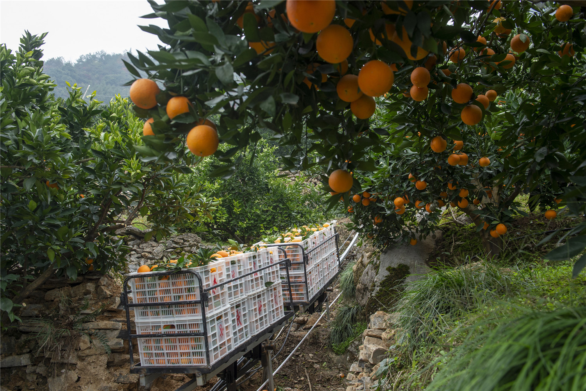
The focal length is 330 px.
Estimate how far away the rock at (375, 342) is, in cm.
302.7
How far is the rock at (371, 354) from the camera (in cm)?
275.2
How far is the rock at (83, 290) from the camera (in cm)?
355.1
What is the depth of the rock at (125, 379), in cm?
336.9
